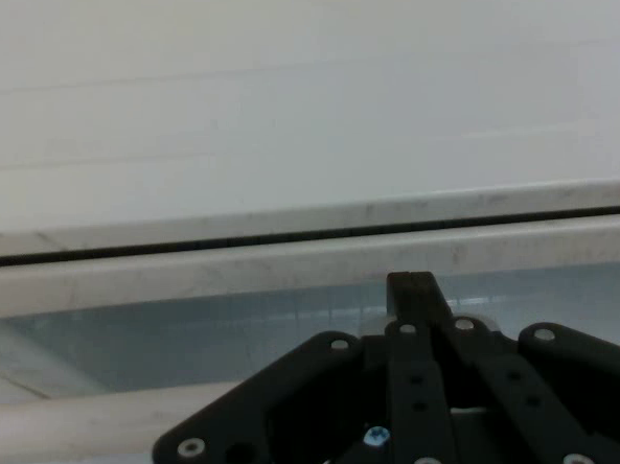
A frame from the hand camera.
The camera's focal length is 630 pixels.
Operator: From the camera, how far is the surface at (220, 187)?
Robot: 0.175 metres
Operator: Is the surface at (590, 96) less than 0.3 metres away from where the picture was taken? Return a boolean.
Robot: true
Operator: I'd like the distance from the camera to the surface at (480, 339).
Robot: 0.143 metres
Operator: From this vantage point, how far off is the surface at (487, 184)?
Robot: 0.173 metres
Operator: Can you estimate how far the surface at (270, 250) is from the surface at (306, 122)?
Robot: 0.039 metres
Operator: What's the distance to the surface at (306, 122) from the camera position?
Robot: 0.185 metres
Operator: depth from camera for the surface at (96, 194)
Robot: 0.176 metres
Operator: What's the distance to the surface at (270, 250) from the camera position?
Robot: 0.182 metres
